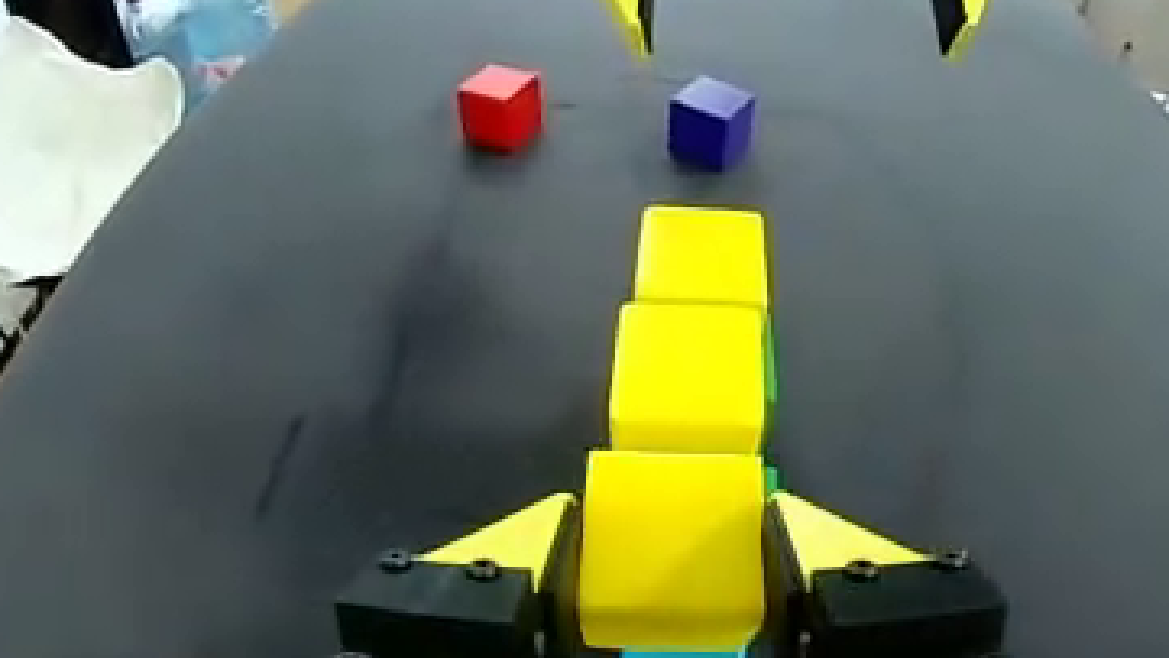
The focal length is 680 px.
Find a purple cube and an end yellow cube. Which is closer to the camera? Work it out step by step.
Purple cube: pixel (714, 115), depth ~ 31.1 cm
End yellow cube: pixel (697, 254), depth ~ 16.0 cm
Comparison: 16.0 < 31.1
Closer: end yellow cube
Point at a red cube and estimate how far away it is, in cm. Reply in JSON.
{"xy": [503, 98], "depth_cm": 31.6}
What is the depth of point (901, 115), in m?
0.380
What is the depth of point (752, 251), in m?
0.161
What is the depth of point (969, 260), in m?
0.294
